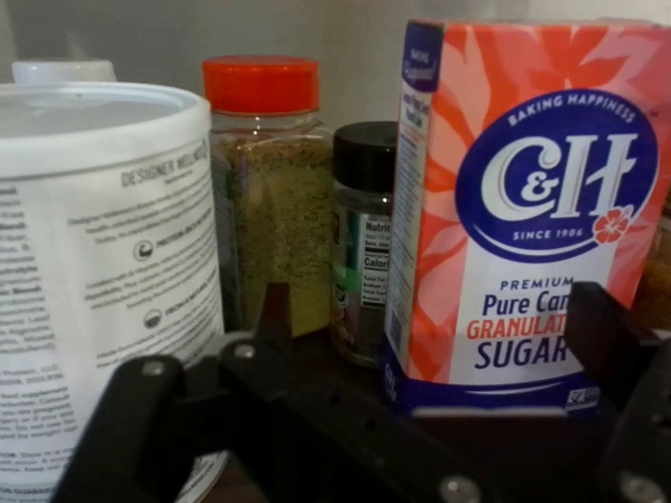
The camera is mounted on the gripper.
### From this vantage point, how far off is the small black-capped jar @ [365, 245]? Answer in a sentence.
The estimated depth of the small black-capped jar @ [365, 245] from the camera is 23.7 centimetres.

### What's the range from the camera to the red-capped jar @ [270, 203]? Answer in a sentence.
The distance between the lens and the red-capped jar @ [270, 203] is 24.3 centimetres.

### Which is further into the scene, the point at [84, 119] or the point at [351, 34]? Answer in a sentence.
Of the point at [84, 119] and the point at [351, 34], the more remote from the camera is the point at [351, 34].

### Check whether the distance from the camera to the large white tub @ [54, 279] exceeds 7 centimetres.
Yes

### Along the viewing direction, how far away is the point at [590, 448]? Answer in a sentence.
The point at [590, 448] lies at roughly 8.9 centimetres from the camera.

